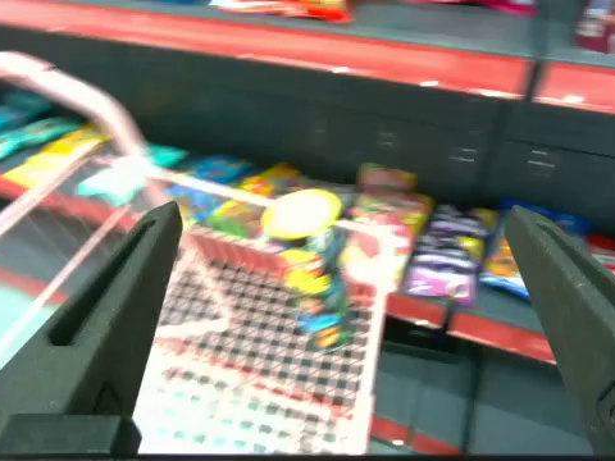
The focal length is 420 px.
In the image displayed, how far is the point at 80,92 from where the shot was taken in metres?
0.543

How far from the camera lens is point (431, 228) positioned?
799mm

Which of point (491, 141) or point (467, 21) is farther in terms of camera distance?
point (491, 141)

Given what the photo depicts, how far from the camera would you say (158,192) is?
2.003 feet

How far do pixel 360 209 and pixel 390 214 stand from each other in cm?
5.9

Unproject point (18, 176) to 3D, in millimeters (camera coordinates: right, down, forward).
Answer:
(-679, -128, 980)

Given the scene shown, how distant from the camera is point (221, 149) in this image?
101.4 cm

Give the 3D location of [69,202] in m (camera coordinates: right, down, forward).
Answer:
(-0.520, -0.060, 0.911)

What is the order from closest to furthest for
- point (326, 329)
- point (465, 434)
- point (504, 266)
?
1. point (326, 329)
2. point (504, 266)
3. point (465, 434)

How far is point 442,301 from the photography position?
677 millimetres

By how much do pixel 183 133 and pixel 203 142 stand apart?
0.053 meters

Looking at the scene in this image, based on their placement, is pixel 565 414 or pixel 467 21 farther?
pixel 565 414

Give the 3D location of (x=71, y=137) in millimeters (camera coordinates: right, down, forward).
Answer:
(-607, -239, 1072)

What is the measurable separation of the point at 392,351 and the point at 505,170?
0.524m

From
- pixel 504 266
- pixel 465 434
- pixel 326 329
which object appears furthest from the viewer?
pixel 465 434

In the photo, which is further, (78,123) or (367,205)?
(78,123)

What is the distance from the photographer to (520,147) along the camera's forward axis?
763 mm

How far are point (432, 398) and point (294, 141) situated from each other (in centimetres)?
69.6

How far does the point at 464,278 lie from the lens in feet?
2.296

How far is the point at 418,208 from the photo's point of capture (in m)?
0.830

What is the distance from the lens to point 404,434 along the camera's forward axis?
92.7cm

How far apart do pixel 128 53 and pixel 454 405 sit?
1.107 m

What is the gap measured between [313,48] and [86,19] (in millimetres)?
354
